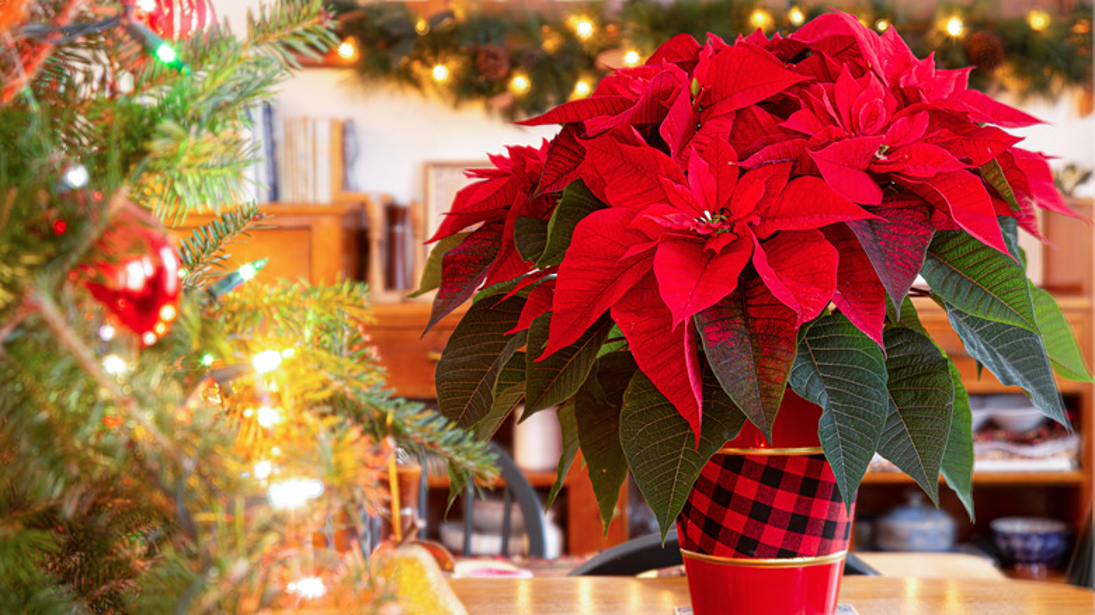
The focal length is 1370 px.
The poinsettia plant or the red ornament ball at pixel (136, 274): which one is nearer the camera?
red ornament ball
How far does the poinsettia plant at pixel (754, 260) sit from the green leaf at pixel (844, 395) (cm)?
10.9
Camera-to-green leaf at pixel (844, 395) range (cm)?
87.7
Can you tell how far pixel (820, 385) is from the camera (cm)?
88.1
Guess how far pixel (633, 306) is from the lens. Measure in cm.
87.4
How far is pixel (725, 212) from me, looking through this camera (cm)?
89.9
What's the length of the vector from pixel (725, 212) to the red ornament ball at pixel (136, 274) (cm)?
41.0
